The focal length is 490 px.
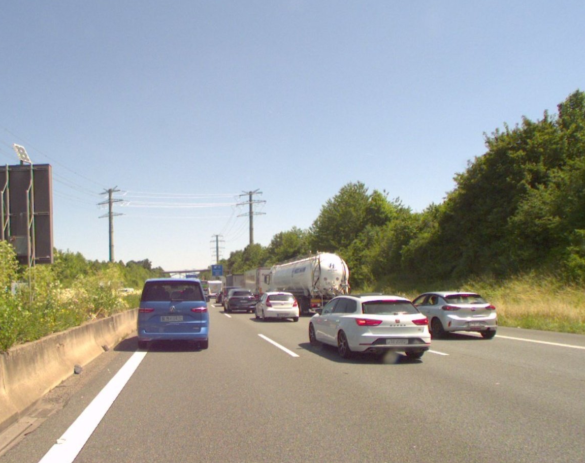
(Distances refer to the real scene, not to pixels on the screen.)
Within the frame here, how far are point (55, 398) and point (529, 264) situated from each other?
31.0m

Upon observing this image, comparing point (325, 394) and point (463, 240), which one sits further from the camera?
point (463, 240)

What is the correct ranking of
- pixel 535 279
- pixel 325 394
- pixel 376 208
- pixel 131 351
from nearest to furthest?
1. pixel 325 394
2. pixel 131 351
3. pixel 535 279
4. pixel 376 208

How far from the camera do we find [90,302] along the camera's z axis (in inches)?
452

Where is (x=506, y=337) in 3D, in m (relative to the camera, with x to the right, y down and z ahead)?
(6.21, 3.27, 16.64)

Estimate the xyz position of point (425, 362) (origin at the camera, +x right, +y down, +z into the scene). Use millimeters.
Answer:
(2623, 2719, 10943)

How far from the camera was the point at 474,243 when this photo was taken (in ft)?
120

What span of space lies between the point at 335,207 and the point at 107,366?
6739 cm

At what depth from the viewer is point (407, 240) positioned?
50804 mm

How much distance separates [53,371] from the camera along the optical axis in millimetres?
7301

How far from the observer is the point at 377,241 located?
2444 inches

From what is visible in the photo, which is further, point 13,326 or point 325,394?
point 325,394

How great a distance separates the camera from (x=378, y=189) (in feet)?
226

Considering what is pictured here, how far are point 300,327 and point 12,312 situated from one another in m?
15.6

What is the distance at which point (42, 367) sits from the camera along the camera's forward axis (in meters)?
6.87

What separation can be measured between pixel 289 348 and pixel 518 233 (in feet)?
83.8

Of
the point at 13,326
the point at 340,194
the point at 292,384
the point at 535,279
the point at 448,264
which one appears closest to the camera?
the point at 13,326

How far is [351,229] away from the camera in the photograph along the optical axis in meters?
68.3

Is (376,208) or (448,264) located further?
(376,208)

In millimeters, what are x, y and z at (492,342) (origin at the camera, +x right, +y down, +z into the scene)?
(5305, 3115, 15123)

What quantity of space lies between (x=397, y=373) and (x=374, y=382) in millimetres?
1104

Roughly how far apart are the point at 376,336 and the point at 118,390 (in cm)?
553

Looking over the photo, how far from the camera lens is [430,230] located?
149 ft
